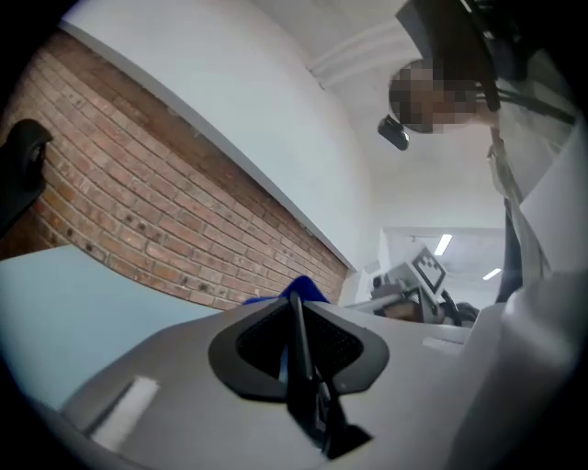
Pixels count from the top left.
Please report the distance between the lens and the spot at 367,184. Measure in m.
1.721 m
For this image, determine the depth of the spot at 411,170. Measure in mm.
1638 mm
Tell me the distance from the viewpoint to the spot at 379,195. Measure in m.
1.952 m
